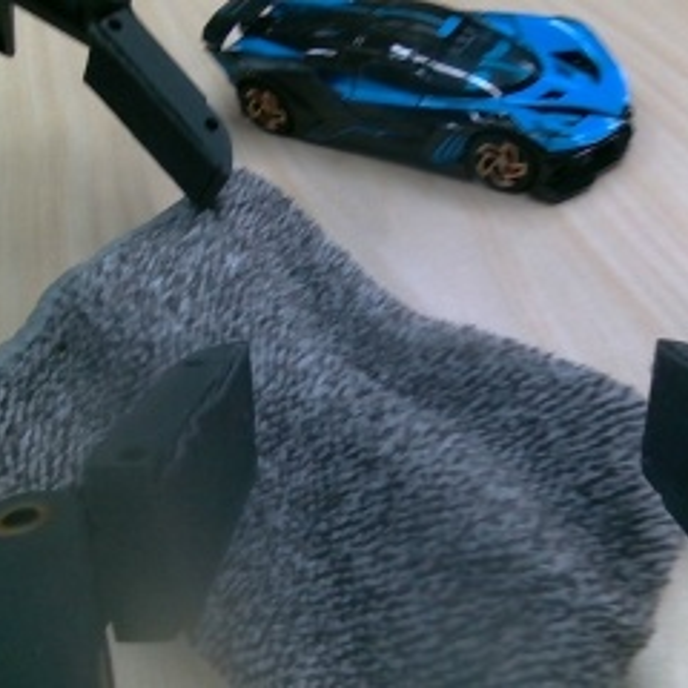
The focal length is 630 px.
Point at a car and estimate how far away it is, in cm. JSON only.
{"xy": [471, 93], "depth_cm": 19.8}
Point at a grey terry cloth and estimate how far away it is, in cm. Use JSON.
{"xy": [454, 546], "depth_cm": 9.2}
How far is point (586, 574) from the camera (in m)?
0.091
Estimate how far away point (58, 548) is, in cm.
5.6
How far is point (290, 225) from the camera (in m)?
0.137
